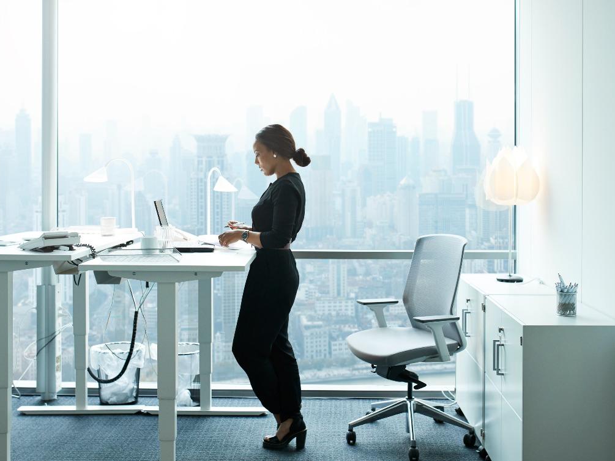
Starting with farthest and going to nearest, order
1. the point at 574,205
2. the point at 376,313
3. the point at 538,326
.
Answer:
the point at 376,313 → the point at 574,205 → the point at 538,326

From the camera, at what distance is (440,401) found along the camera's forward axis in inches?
159

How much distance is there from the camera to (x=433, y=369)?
13.8 ft

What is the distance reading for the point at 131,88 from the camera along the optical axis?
4.20 m

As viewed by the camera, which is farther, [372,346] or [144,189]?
[144,189]

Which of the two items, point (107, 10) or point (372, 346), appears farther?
point (107, 10)

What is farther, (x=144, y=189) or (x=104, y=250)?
(x=144, y=189)

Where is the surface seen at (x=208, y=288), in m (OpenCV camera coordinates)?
(-0.61, 0.36, 3.95)

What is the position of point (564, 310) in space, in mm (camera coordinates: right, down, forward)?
(1097, 341, 2681)

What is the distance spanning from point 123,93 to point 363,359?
7.75ft

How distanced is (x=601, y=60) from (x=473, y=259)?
5.57 feet

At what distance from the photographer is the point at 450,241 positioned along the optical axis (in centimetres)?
351

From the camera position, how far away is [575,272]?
3088mm

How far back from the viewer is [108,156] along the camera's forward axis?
13.8ft

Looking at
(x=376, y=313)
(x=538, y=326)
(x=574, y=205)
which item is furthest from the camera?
(x=376, y=313)

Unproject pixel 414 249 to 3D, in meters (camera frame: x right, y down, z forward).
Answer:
(0.64, 0.11, 3.75)

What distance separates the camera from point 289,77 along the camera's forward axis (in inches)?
164

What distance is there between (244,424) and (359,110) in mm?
2106

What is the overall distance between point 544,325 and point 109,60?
319cm

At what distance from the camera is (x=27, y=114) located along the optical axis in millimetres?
4220

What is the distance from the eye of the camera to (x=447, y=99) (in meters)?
4.15

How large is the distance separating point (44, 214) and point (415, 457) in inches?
109

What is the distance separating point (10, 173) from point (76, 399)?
157 cm
